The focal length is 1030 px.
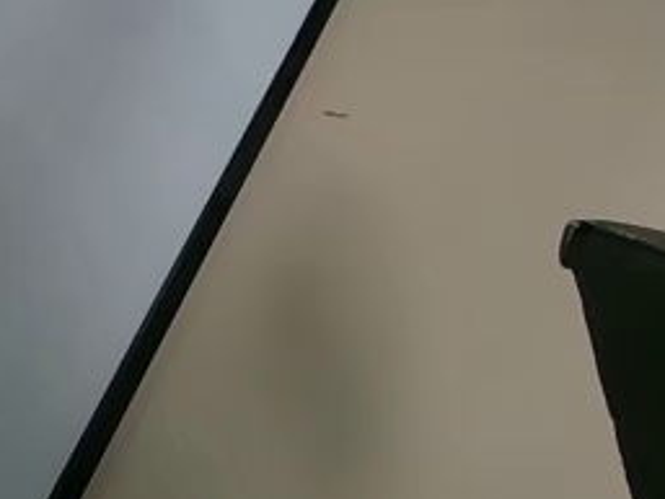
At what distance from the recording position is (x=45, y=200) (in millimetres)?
157

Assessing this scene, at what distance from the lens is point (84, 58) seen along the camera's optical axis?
0.165 metres

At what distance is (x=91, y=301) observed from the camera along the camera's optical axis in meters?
0.159

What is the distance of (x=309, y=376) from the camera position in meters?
0.172

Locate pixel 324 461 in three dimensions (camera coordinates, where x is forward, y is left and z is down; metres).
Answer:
(0.166, 0.002, 0.033)

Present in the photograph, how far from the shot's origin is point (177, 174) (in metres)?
0.174

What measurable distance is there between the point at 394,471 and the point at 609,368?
68 millimetres

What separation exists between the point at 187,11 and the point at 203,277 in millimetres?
48

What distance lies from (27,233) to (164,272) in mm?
25

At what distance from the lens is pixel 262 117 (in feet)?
0.619

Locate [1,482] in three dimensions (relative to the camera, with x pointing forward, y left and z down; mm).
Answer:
(145, 48, 34)

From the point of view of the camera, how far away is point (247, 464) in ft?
0.537

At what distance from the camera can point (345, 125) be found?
19.5cm

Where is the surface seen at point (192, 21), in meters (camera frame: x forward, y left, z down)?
(0.181, 0.025, -0.041)

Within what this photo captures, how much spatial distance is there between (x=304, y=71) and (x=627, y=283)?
0.109 metres

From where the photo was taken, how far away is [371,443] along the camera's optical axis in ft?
0.553
